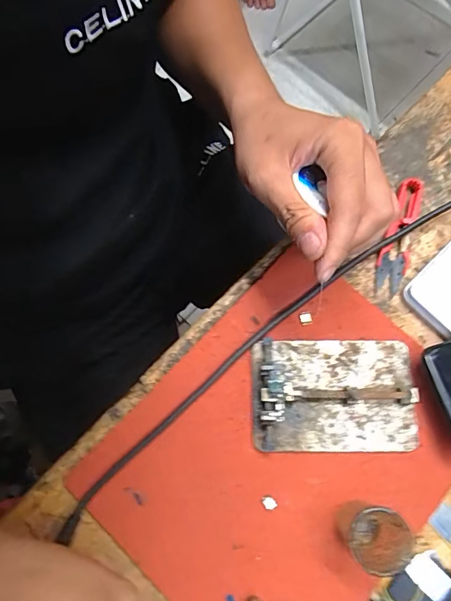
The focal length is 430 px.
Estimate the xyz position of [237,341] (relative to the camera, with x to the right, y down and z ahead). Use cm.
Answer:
(1.0, 3.2, 33.1)

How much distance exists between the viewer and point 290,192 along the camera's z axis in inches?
10.38

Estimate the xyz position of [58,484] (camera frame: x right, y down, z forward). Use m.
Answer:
(-0.122, 0.134, 0.310)

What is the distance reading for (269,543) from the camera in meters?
0.295

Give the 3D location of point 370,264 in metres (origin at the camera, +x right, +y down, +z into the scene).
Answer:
(0.119, -0.030, 0.347)

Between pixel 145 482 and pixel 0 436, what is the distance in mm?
625

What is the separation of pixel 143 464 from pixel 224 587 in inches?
3.86

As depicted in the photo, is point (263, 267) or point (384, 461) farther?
point (263, 267)

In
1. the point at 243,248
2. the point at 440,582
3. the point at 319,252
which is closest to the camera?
the point at 319,252

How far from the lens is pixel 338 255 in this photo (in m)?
0.252

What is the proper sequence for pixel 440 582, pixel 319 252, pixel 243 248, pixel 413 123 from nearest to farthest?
pixel 319 252 < pixel 440 582 < pixel 413 123 < pixel 243 248

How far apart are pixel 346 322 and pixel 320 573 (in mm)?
177

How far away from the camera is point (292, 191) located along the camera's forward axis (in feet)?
0.867

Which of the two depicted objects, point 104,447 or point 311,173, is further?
point 104,447

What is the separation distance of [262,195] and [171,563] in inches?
10.12

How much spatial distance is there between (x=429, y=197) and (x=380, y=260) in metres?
0.074

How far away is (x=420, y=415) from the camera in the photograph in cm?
31.3

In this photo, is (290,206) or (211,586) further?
(211,586)

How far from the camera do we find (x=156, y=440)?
31.4 cm

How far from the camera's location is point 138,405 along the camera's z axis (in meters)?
0.322

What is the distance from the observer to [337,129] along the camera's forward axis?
0.819 feet

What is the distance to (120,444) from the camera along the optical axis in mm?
315

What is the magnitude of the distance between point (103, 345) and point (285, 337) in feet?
0.829
